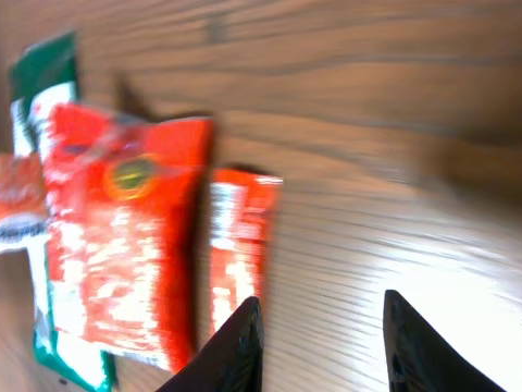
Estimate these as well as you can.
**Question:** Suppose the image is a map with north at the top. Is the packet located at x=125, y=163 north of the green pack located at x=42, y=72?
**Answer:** no

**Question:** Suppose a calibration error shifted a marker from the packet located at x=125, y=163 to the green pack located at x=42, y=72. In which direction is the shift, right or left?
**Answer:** left

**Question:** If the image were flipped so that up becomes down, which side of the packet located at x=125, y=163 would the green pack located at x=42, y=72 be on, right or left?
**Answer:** left

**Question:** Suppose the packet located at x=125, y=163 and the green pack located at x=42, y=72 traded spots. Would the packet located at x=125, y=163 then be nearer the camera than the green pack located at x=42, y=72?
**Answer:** no

